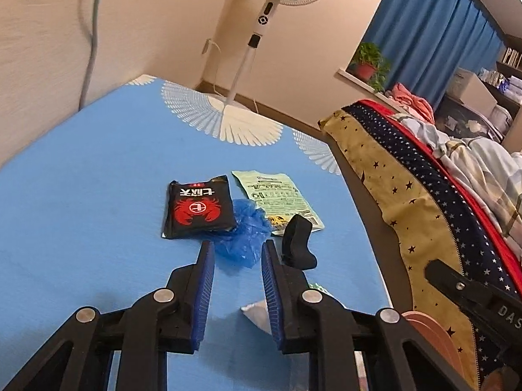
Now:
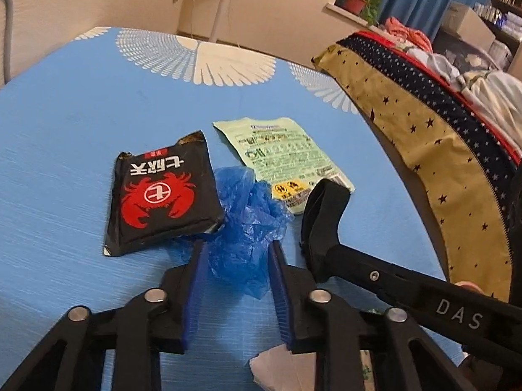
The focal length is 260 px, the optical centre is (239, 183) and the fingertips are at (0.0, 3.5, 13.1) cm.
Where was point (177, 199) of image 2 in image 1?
[210, 212]
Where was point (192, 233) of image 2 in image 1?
[218, 230]
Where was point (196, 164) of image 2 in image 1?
[222, 195]
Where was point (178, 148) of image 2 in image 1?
[210, 184]
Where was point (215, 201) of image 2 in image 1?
[232, 216]
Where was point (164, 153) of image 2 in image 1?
[202, 185]
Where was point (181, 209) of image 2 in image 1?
[212, 217]
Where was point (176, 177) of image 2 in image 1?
[209, 200]
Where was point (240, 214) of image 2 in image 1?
[245, 224]
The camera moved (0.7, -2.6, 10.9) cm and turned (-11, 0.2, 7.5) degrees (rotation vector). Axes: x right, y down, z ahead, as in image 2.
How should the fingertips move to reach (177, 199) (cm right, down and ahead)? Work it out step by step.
Same point in image 1: (210, 212)
Lens distortion: small
With the camera's turn undone = (210, 212) rotated by (11, -0.2, -7.5) degrees = (210, 166)
Disparity in x = 210 - 177 = 33 px
Pixels from centre = 210 - 239 = -29 px
Depth = (focal length * move right - pixels from centre * move ahead) / disparity = (260 * 0.7 - (-29) * 10.9) / 33 = (182 - (-316.1)) / 33 = 498.1 / 33 = 15.1 cm
Right of the camera = (x - centre x) * depth / focal length = (177 - 239) * 15.1 / 260 = -3.6 cm
Down from the camera = (y - centre y) * depth / focal length = (199 - 183) * 15.1 / 260 = 0.9 cm
Offset = (right, down, depth) - fingertips = (-3.6, 0.9, 15.1) - (0.0, 3.5, 13.1) = (-3.6, -2.6, 2.0) cm
Between the fingers? no
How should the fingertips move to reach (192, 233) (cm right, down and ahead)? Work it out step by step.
Same point in image 1: (218, 230)
Lens distortion: small
With the camera's turn undone = (218, 230) rotated by (11, -0.2, -7.5) degrees = (220, 182)
Disparity in y = 182 - 233 = -51 px
Pixels from centre = 182 - 183 = -1 px
Depth = (focal length * move down - pixels from centre * move ahead) / disparity = (260 * (-2.6) - (-1) * 10.9) / (-51) = (-676 - (-10.9)) / (-51) = -665.1 / (-51) = 13.0 cm
Right of the camera = (x - centre x) * depth / focal length = (192 - 239) * 13.0 / 260 = -2.4 cm
Down from the camera = (y - centre y) * depth / focal length = (233 - 183) * 13.0 / 260 = 2.5 cm
Offset = (right, down, depth) - fingertips = (-2.4, 2.5, 13.0) - (0.0, 3.5, 13.1) = (-2.4, -1.0, -0.1) cm
Between the fingers? maybe
